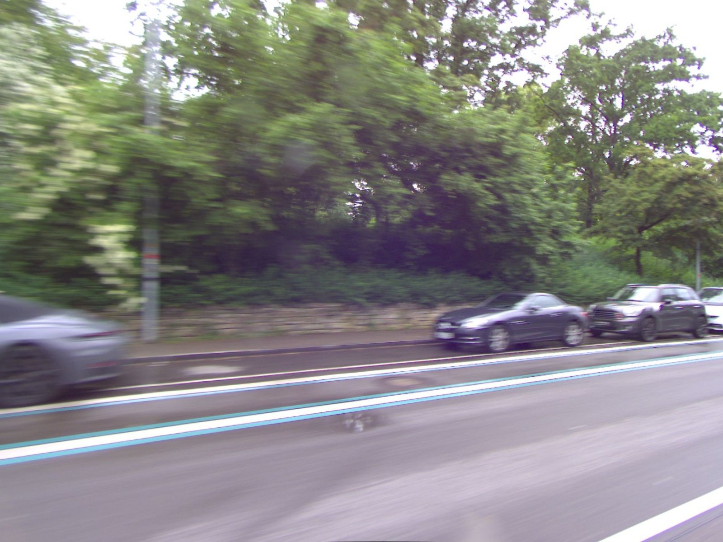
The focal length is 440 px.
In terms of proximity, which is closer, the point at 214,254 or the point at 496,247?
the point at 214,254

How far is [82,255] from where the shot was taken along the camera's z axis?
30.7ft

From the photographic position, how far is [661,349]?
948cm

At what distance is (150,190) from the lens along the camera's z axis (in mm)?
9779

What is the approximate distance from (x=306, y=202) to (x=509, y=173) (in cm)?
596

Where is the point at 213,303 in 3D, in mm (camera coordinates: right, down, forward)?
(-3555, 753, 10864)

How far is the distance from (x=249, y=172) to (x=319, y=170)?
2.44 m

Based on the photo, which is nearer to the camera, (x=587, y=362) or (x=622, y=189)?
(x=587, y=362)

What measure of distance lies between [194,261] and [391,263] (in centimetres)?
565

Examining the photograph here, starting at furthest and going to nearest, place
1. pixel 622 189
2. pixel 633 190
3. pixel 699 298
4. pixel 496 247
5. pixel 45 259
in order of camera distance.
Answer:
1. pixel 622 189
2. pixel 633 190
3. pixel 496 247
4. pixel 699 298
5. pixel 45 259

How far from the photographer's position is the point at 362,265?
1388 cm

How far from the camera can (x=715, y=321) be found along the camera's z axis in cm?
1413

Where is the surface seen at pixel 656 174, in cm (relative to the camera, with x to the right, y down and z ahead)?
(1191, -377, 1744)

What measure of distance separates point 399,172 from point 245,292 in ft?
18.7

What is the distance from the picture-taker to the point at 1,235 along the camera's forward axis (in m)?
9.13

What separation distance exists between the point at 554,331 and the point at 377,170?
19.1 feet

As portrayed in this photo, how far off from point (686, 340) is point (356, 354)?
8763 millimetres

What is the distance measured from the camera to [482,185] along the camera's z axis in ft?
43.9

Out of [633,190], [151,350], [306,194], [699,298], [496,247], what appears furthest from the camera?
[633,190]

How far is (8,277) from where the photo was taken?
9.15 metres

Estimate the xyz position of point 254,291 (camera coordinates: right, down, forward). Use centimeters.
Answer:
(-270, 49, 1143)

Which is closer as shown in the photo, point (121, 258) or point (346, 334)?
point (121, 258)

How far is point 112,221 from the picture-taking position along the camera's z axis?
9549 millimetres
